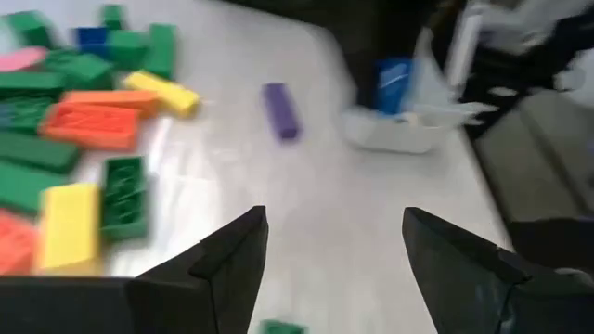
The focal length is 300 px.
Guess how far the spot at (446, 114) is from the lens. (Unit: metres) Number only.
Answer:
0.33
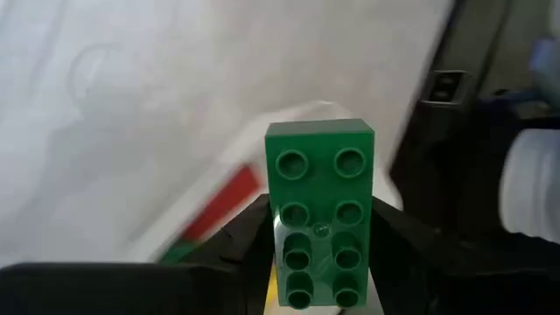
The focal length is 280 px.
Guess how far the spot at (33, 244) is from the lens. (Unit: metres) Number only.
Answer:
0.18
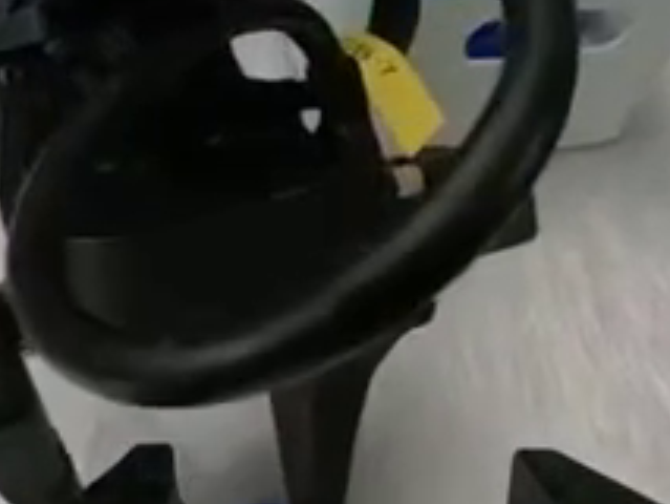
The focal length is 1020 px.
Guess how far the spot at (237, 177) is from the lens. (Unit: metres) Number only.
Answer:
0.17
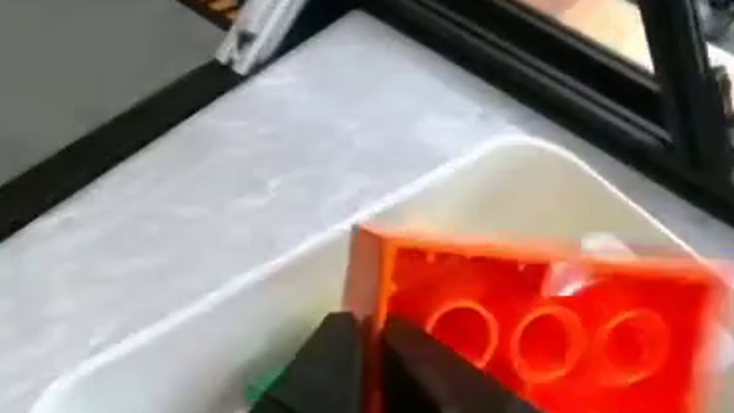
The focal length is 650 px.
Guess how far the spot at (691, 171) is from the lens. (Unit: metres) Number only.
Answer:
0.38
